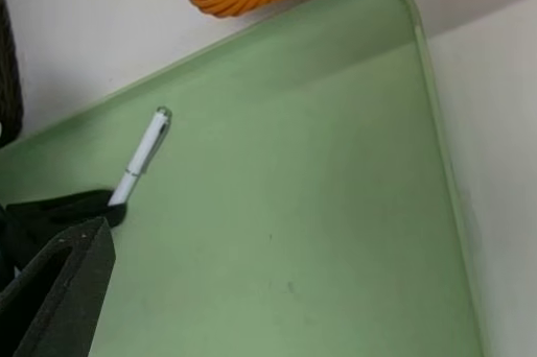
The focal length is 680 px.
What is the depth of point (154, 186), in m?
0.447
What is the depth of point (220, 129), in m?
0.420
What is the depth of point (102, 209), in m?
0.456
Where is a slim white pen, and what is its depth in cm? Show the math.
Position in the image: (160, 125)
Edge pixels: (117, 204), (167, 109)
Span in pixels = √((167 − 117)² + (204 − 109)²) = 107 px
Actual span ≈ 7.3 cm
Distance from the camera = focal length × actual span ÷ span in pixels = 680 × 7.3 ÷ 107 = 46.4 cm
